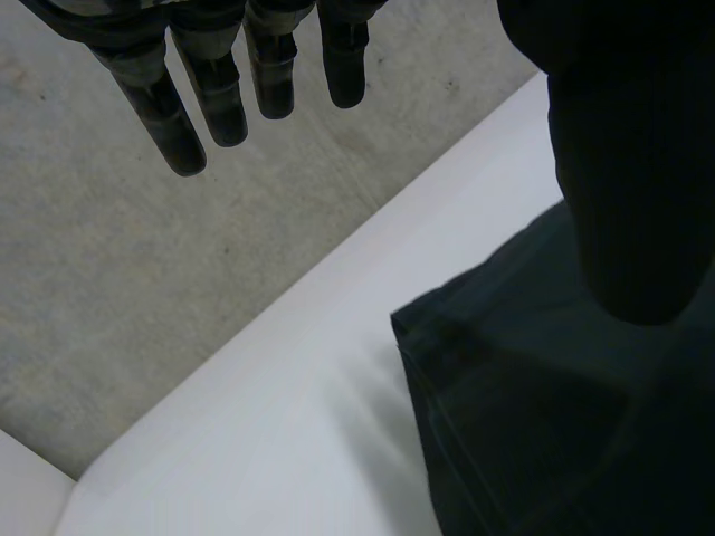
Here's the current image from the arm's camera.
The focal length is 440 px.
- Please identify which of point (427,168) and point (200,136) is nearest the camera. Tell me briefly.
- Point (200,136), I think.
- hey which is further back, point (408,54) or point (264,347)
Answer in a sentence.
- Point (408,54) is more distant.
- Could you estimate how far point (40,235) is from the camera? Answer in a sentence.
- Point (40,235) sits about 53.7 cm away.
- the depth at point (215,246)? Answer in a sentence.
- It's 60.6 cm away.
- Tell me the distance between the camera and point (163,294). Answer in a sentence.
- That's 59.5 cm.
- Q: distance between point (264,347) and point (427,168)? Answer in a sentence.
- It's about 37.6 cm.
